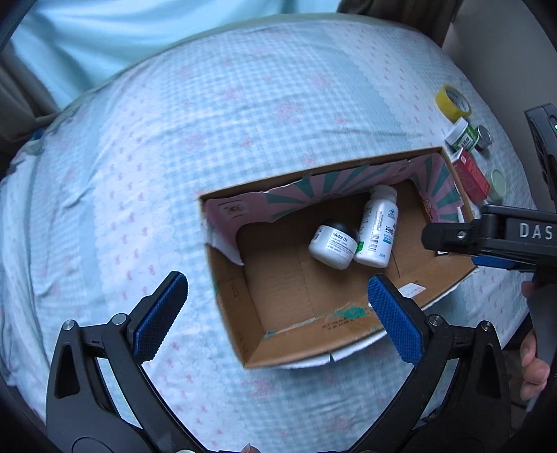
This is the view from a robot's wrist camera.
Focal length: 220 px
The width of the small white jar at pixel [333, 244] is 0.050 metres.
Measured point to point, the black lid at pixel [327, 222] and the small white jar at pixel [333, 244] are 0.028 metres apart.
